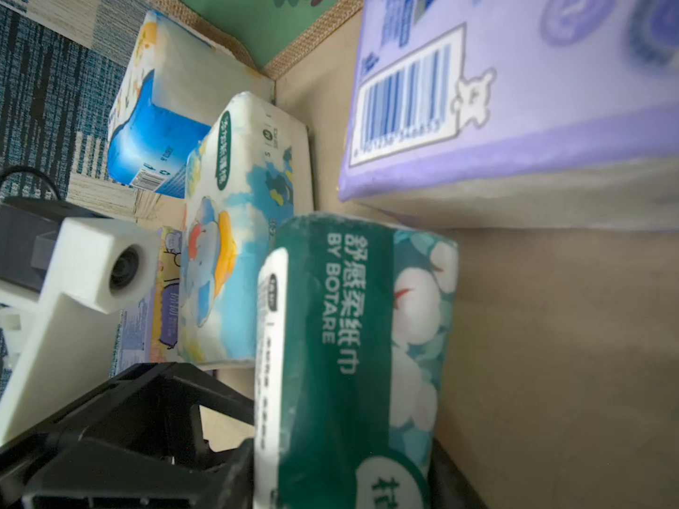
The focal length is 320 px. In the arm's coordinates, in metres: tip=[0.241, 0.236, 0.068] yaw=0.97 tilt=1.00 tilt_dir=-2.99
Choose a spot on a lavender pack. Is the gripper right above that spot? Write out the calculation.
Lavender pack: pixel (577, 98)
Going straight down, the gripper lands at: (435, 429)
Error right in the picture ≈ 0.067 m
Error up in the picture ≈ 0.072 m
Picture right, in the arm's axes = (cos(yaw), sin(yaw)) = (cos(0.97), sin(0.97)) = (0.565, 0.825)
Picture up, in the arm's axes = (-sin(yaw), cos(yaw)) = (-0.825, 0.565)
Move = error right × picture right + error up × picture up = 0.067 × (0.565, 0.825) + 0.072 × (-0.825, 0.565) = (-0.022, 0.096) m
Goal = tip + move = (0.241, 0.236) + (-0.022, 0.096) = (0.219, 0.332) m
Distance to move = √((-0.022)² + 0.096²) = 0.098 m
Lined up (within 0.02 m)? 0.098 ≥ 0.02, so no
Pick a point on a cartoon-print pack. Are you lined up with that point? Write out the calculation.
Cartoon-print pack: pixel (234, 243)
Going straight down, the gripper lands at: (435, 429)
Error right in the picture ≈ -0.076 m
Error up in the picture ≈ 0.079 m
Picture right, in the arm's axes = (cos(yaw), sin(yaw)) = (cos(0.97), sin(0.97)) = (0.565, 0.825)
Picture up, in the arm's axes = (-sin(yaw), cos(yaw)) = (-0.825, 0.565)
Move = error right × picture right + error up × picture up = -0.076 × (0.565, 0.825) + 0.079 × (-0.825, 0.565) = (-0.108, -0.018) m
Goal = tip + move = (0.241, 0.236) + (-0.108, -0.018) = (0.133, 0.218) m
Distance to move = √((-0.108)² + (-0.018)²) = 0.109 m
Lined up (within 0.02 m)? 0.109 ≥ 0.02, so no
